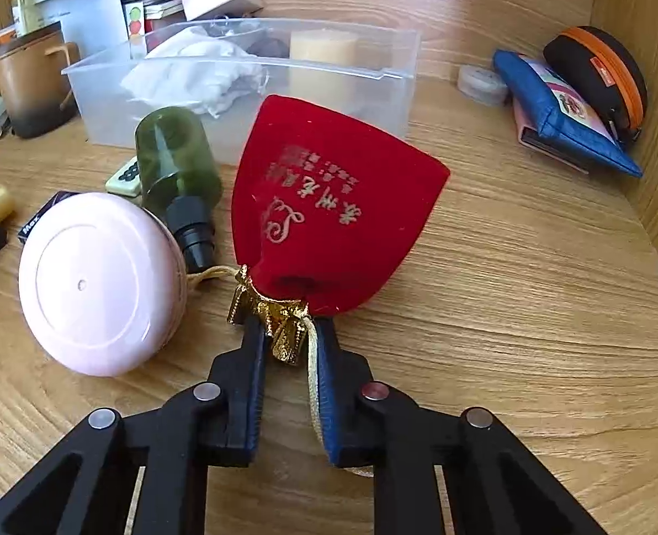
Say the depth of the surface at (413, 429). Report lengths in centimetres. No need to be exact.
7 cm
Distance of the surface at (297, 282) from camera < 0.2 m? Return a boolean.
True
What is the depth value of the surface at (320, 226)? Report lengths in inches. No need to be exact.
4 in
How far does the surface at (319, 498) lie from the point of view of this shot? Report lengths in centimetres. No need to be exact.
9 cm
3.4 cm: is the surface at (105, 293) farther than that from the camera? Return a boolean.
True
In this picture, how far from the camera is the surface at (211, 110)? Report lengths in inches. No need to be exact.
7 in
